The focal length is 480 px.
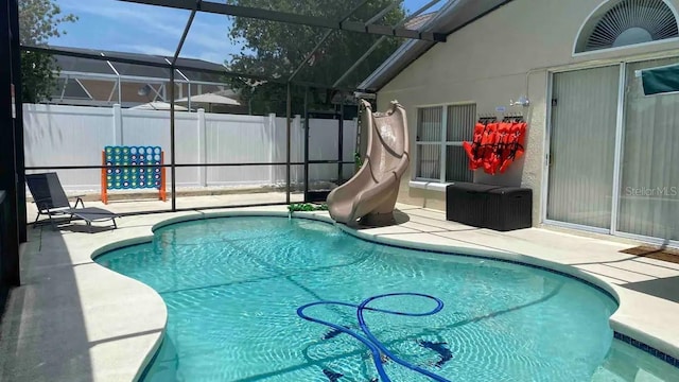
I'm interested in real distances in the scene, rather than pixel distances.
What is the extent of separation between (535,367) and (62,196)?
7.24 metres

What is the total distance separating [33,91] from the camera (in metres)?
11.8

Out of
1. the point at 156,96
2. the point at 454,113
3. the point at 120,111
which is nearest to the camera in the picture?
the point at 454,113

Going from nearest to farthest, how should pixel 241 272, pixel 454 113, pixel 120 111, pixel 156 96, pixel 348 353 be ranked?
pixel 348 353
pixel 241 272
pixel 454 113
pixel 120 111
pixel 156 96

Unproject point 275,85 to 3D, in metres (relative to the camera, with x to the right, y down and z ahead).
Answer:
(-1.78, -2.93, 13.30)

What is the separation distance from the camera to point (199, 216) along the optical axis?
368 inches

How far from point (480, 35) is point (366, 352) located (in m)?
7.00

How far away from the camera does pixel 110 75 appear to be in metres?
14.8

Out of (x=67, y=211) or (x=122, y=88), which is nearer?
(x=67, y=211)

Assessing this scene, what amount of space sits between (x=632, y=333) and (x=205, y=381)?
3.22 m

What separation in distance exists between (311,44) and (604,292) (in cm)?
729

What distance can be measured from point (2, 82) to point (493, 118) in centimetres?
724

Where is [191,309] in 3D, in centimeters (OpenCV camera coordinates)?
(-144, 115, 465)

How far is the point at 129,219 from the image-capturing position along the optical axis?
28.1 ft

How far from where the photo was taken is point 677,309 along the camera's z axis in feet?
13.4

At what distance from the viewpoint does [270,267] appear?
6.19 metres

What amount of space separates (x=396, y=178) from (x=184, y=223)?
411cm

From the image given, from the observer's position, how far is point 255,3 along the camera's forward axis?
7766 mm

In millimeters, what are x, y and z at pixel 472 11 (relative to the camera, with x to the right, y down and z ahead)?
(2423, -3273, 8711)

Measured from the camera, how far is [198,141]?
1266 cm

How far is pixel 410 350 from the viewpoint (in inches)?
148

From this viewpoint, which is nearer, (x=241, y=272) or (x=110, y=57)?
(x=241, y=272)

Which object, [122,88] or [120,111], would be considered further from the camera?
[122,88]
